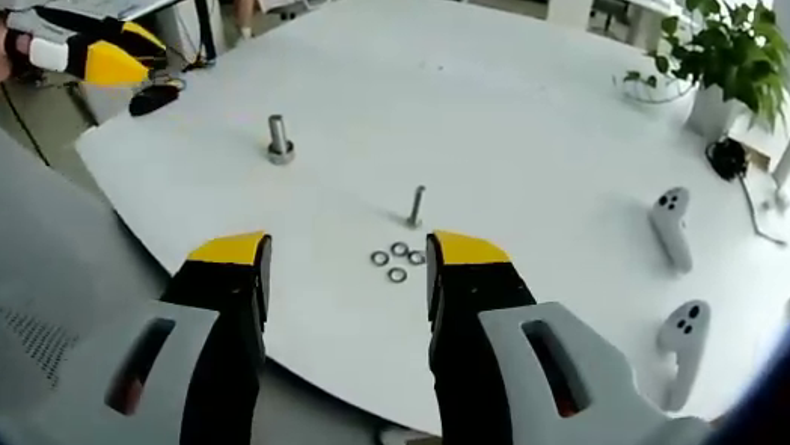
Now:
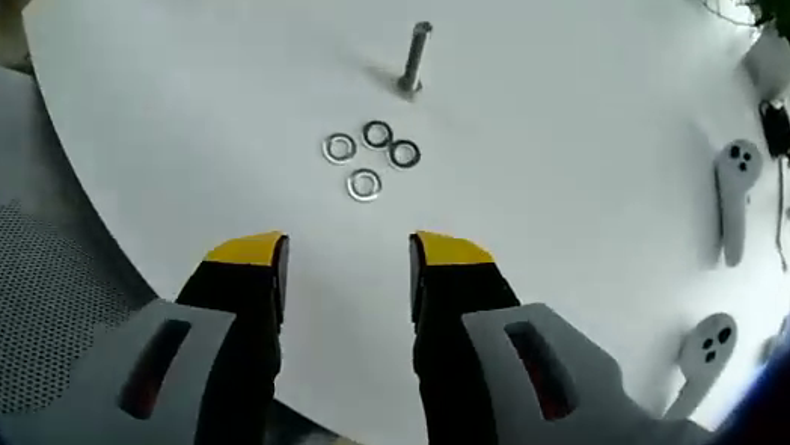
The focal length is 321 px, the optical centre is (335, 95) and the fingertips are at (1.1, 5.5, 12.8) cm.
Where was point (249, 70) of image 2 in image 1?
[313, 220]
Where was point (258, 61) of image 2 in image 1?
[318, 214]
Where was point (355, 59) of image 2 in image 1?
[377, 208]
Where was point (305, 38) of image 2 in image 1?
[345, 199]
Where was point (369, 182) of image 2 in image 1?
[400, 274]
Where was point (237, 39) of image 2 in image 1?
[300, 201]
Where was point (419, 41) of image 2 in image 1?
[419, 197]
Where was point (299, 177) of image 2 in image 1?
[357, 277]
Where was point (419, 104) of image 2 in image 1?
[421, 231]
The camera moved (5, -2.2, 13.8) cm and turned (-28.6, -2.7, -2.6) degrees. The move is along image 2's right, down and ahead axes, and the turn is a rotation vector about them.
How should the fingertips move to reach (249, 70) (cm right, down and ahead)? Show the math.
Same point in image 1: (313, 220)
Lens distortion: small
Without the rotation = (313, 220) rotated by (28.6, 2.7, 2.6) degrees = (328, 53)
Shift in x = 328 - 249 = 79 px
Pixels from centre = 328 - 335 = -7 px
Depth = (focal length * move right - pixels from centre * move ahead) / shift = (321 * 5 - (-7) * 13.8) / 79 = (1605 - (-96.6)) / 79 = 1701.6 / 79 = 21.5 cm
Right of the camera: about -5.9 cm
Down from the camera: about -1.8 cm
From the fingertips = (right, down, depth) - fingertips = (-5.9, -1.8, 21.5) - (1.1, 5.5, 12.8) = (-7.0, -7.3, 8.7) cm
If I closed now, would that point be between the fingertips? no
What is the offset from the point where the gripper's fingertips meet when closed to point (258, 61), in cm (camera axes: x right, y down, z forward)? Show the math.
Same point in image 1: (318, 214)
Lens distortion: small
Without the rotation = (318, 214) rotated by (28.6, 2.7, 2.6) degrees = (332, 48)
Shift in x = 332 - 258 = 74 px
Pixels from centre = 332 - 335 = -3 px
Depth = (focal length * move right - pixels from centre * move ahead) / shift = (321 * 5 - (-3) * 13.8) / 74 = (1605 - (-41.4)) / 74 = 1646.4 / 74 = 22.2 cm
Right of the camera: about -5.5 cm
Down from the camera: about -2.4 cm
From the fingertips = (right, down, depth) - fingertips = (-5.5, -2.4, 22.2) - (1.1, 5.5, 12.8) = (-6.6, -7.9, 9.4) cm
If I closed now, would that point be between the fingertips? no
